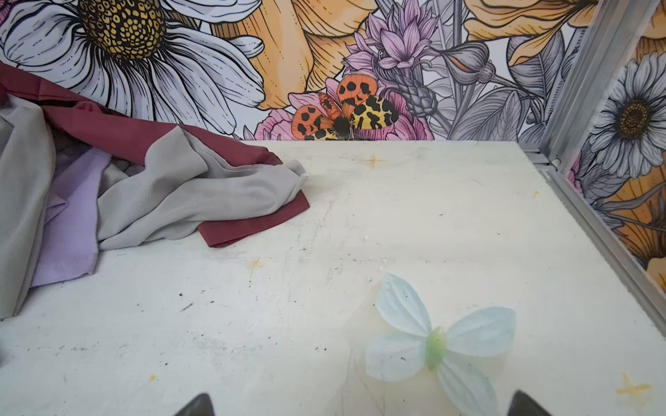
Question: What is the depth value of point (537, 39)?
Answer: 362 millimetres.

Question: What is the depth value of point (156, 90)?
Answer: 445 millimetres.

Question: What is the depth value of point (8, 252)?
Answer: 248 millimetres.

